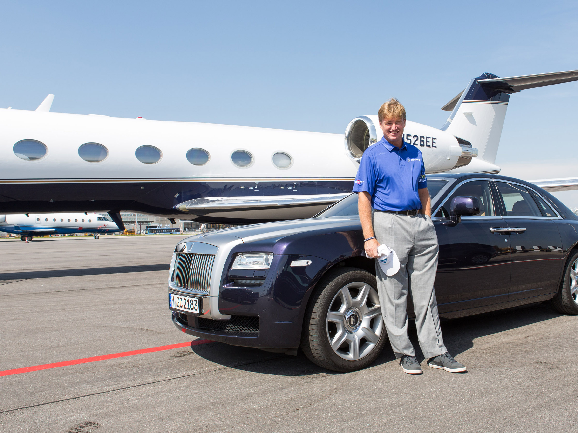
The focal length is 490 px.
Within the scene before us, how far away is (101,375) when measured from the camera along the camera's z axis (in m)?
3.75

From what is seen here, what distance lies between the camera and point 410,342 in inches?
160

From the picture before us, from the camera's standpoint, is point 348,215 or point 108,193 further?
point 108,193

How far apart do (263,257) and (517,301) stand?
282 cm

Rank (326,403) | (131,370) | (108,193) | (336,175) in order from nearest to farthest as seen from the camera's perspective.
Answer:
1. (326,403)
2. (131,370)
3. (108,193)
4. (336,175)

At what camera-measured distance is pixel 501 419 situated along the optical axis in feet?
8.97

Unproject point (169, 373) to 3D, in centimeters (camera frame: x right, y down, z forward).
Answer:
(-89, 118, 375)

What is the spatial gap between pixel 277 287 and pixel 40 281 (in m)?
8.62

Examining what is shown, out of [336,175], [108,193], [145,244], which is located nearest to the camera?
[108,193]

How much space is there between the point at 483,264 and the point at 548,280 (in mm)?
1227

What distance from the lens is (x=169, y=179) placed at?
12634mm

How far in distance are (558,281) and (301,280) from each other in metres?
3.39

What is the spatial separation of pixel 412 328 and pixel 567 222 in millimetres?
2360

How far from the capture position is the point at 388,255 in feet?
11.8

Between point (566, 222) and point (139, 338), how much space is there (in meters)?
4.80

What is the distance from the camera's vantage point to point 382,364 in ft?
12.8

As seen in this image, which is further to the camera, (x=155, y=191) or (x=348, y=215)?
(x=155, y=191)

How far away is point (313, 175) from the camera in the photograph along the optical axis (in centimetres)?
1472

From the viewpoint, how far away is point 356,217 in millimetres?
4334

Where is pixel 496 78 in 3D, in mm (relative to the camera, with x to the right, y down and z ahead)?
(6574, -4373, 15333)

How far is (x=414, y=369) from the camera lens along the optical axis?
358cm

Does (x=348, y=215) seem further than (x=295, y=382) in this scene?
Yes

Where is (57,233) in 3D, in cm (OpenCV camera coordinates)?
(-2214, 161, 4862)
